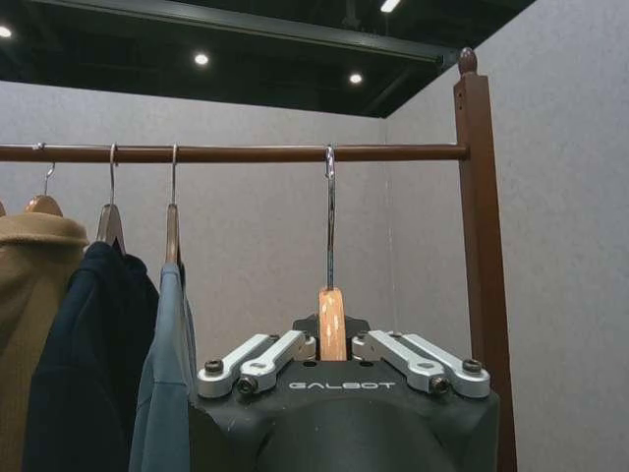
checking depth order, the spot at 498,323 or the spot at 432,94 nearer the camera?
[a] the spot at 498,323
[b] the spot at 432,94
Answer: [a]
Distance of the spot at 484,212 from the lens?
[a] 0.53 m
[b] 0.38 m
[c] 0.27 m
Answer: [a]
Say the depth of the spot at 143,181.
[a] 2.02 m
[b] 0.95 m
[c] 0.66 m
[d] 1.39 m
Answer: [a]
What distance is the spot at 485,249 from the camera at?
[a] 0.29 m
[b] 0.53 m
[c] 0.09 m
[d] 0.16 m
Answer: [b]
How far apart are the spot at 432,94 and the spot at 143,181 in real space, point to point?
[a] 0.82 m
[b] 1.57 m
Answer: [b]
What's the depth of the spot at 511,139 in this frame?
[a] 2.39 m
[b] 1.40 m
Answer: [b]
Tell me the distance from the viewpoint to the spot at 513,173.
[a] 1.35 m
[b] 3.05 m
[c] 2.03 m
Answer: [a]
